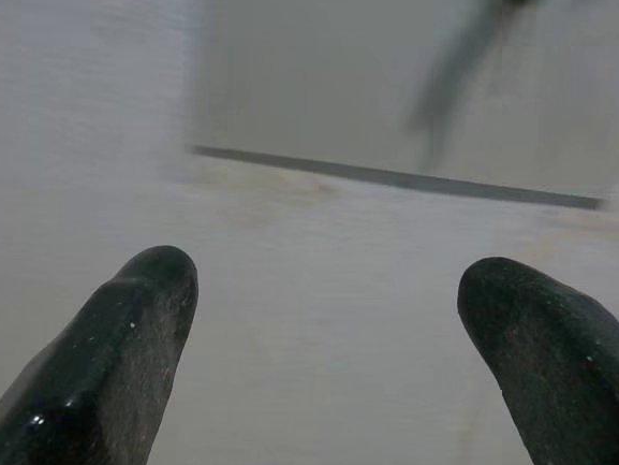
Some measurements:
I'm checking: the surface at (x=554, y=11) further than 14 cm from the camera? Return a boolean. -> true
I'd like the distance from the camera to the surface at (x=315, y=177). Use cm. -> Its depth is about 27.6 cm.
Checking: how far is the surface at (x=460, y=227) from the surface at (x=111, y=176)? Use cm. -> Approximately 23.3 cm.
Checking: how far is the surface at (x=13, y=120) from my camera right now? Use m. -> The camera is 0.245 m from the surface at (x=13, y=120).
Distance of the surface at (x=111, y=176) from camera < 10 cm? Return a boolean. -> false
